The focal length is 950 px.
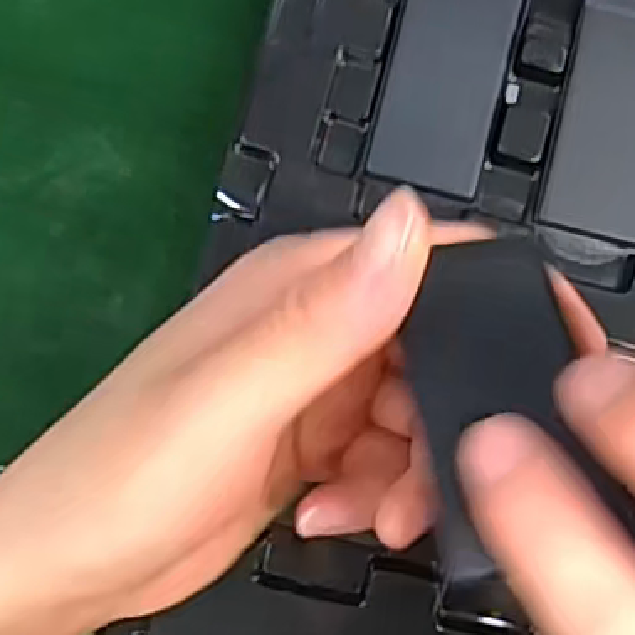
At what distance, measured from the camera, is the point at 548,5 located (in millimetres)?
288

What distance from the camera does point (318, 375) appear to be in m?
0.181

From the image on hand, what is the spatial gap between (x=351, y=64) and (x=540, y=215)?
0.242 feet

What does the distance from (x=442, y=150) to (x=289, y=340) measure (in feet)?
0.427

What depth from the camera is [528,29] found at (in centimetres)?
28.8

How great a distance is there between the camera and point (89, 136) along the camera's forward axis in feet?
1.132

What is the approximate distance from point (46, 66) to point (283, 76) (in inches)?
3.96

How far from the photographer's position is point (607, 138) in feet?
0.941

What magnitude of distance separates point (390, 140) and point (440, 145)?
1.6 cm

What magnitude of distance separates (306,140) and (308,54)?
0.026m

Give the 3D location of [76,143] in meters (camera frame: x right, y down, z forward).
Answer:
(-0.080, -0.060, 0.346)

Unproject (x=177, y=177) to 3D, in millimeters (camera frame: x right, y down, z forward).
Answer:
(-47, -49, 342)

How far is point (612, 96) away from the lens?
0.942ft

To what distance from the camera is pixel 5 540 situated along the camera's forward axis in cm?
21.5

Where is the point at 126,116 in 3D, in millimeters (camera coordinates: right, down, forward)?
(-64, -70, 345)

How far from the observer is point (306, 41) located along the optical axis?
29.0 centimetres

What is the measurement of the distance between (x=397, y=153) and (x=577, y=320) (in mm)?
110

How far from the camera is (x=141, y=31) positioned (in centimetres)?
34.7
